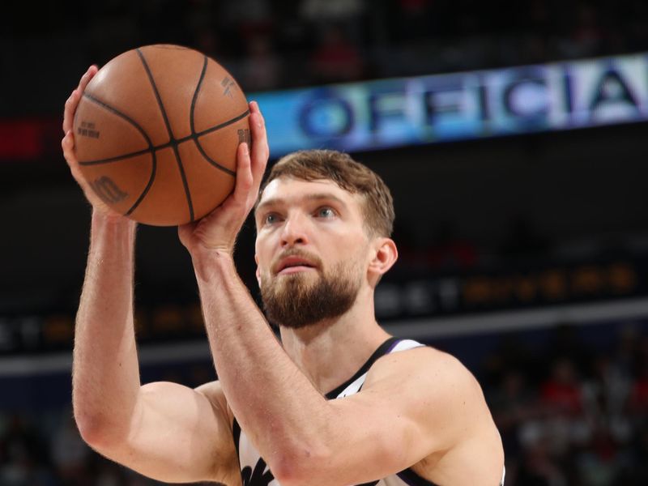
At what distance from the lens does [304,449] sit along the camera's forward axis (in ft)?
8.29

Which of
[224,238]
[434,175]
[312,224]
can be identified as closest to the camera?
[224,238]

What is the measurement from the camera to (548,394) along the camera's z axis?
9289mm

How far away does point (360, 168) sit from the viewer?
348cm

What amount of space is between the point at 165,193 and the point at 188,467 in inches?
43.1

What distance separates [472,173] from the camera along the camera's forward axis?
13.7 m

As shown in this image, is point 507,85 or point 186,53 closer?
point 186,53

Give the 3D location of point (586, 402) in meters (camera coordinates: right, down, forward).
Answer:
(2.48, 1.51, 9.39)

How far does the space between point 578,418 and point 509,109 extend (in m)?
3.46

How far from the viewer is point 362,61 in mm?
10805

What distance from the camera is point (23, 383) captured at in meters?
11.3

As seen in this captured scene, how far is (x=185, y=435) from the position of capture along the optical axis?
3.31 m

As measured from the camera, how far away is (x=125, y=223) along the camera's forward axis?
2932 millimetres

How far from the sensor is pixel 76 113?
2.76 metres

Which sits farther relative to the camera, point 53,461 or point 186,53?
point 53,461

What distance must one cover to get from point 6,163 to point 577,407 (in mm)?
6612

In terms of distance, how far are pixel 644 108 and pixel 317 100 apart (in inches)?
140

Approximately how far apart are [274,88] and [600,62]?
354 centimetres

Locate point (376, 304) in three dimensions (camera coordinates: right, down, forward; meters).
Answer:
(0.54, 0.64, 10.34)

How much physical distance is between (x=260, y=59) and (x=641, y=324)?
5.06 m

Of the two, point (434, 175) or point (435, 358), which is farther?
point (434, 175)

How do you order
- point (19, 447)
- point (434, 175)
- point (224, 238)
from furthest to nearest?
point (434, 175) > point (19, 447) > point (224, 238)

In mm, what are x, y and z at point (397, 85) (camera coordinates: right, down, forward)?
(792, -1702, 10727)
